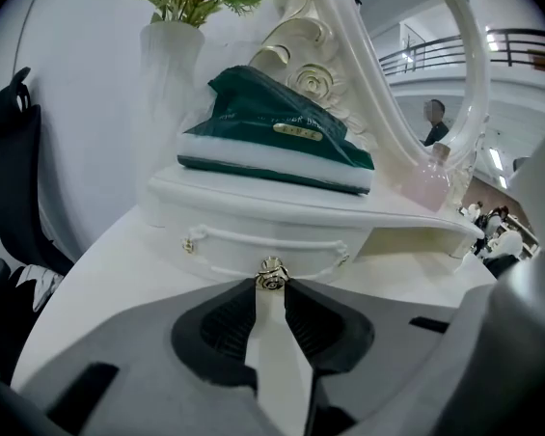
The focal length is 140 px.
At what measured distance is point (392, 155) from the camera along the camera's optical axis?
0.632 feet

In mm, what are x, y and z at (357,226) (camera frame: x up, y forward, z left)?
(-7, 98, -62)

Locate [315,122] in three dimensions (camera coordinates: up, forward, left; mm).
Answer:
(61, 82, -29)

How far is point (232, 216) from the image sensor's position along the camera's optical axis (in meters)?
0.096

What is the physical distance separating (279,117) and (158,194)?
97 millimetres

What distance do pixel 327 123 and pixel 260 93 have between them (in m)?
0.074

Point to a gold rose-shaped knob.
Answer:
(271, 273)

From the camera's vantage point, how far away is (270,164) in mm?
95

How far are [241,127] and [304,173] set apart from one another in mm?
52

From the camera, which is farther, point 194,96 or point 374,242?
point 374,242

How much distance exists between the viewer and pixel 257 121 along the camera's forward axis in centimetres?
8.2

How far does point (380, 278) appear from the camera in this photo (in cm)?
17.1

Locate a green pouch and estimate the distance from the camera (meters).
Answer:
(279, 131), 0.082 meters

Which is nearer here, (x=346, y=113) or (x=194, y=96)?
(x=194, y=96)

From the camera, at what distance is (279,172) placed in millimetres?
98

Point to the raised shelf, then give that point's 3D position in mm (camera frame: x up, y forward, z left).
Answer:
(251, 201), at (10, 83, 12)

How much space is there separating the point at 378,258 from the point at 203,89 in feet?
1.019

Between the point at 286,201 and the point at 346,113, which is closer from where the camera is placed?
the point at 286,201

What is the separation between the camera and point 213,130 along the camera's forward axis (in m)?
0.082

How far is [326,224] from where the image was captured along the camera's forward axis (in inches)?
3.83
